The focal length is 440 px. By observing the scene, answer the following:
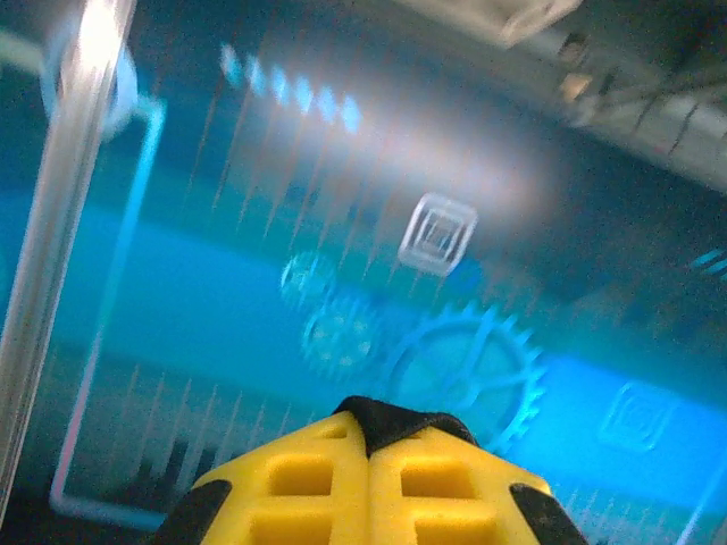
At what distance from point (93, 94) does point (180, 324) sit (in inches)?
12.10

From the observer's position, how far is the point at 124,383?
2.044 feet

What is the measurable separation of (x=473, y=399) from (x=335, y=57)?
540 mm

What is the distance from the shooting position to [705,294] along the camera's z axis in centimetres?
70.8

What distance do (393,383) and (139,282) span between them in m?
0.392

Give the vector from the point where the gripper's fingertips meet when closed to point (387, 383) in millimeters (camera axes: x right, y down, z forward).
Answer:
(36, 136, 584)

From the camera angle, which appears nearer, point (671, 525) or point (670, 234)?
point (670, 234)

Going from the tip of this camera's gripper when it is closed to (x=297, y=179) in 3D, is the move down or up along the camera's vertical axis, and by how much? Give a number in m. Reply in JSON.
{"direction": "up", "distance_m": 0.158}

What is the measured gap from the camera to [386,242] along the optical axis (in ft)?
2.063

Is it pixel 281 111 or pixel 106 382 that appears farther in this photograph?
pixel 106 382

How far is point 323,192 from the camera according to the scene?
0.602m

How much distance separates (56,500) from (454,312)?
65.3cm

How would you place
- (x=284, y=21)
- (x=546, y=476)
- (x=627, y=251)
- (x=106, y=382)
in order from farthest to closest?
(x=546, y=476), (x=627, y=251), (x=106, y=382), (x=284, y=21)

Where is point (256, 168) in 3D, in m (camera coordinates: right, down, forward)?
(-0.142, -0.137, 0.584)

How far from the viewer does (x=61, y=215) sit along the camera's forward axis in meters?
0.549

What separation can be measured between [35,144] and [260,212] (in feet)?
0.858

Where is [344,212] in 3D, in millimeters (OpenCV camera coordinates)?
(-26, -81, 612)

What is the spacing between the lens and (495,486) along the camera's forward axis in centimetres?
6.2

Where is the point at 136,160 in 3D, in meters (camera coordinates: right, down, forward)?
(-0.290, -0.142, 0.562)

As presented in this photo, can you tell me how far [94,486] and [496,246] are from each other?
69.4cm

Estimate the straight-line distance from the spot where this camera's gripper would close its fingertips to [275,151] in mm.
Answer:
539

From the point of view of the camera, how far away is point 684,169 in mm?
657

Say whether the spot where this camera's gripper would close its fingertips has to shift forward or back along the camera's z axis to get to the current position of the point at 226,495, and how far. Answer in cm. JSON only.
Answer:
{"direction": "back", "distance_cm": 3.2}

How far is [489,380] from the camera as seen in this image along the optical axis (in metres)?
0.698

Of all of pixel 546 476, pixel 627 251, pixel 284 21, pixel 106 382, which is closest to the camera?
pixel 284 21

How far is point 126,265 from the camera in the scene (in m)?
0.588

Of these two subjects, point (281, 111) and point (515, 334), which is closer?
point (281, 111)
